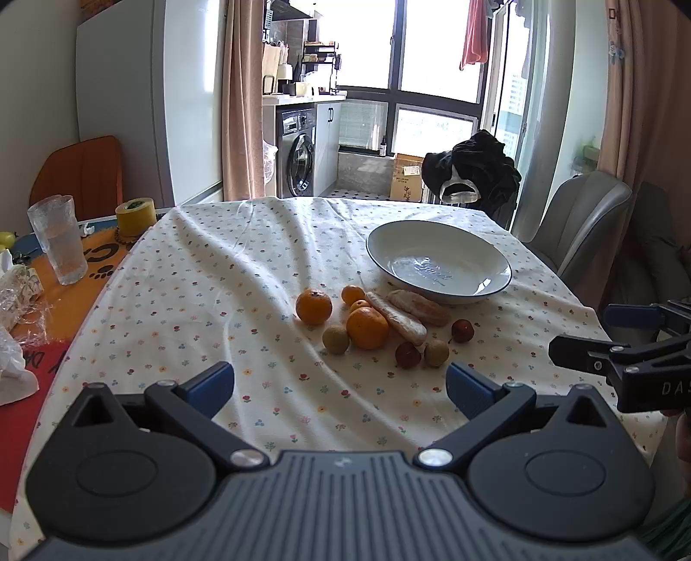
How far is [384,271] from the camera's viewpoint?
0.379m

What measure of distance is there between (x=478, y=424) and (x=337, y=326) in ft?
0.819

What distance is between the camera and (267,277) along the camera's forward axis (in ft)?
1.334

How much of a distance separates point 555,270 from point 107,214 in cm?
169.8

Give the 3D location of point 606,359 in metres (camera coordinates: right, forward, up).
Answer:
(0.141, 0.124, -0.038)

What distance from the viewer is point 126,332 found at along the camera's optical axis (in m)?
0.304

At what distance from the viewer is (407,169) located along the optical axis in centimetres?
250.9

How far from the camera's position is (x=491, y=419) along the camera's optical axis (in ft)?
0.230

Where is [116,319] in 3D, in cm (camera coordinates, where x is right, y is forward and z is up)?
(-27.3, 31.8, -3.8)

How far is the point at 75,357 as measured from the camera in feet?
0.845

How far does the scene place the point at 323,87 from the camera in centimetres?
241.4

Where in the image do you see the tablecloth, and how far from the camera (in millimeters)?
(207, 276), 410 millimeters

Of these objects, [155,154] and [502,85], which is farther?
[502,85]

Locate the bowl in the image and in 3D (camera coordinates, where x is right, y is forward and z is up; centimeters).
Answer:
(438, 261), at (14.8, 47.4, 4.1)

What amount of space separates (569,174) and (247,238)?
1421 mm

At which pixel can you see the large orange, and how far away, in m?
[314,306], 0.335 m

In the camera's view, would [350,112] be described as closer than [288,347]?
No

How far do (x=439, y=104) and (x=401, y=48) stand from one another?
63.0cm

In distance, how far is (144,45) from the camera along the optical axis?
2.194 ft

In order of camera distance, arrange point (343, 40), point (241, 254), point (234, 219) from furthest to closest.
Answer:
point (343, 40), point (234, 219), point (241, 254)
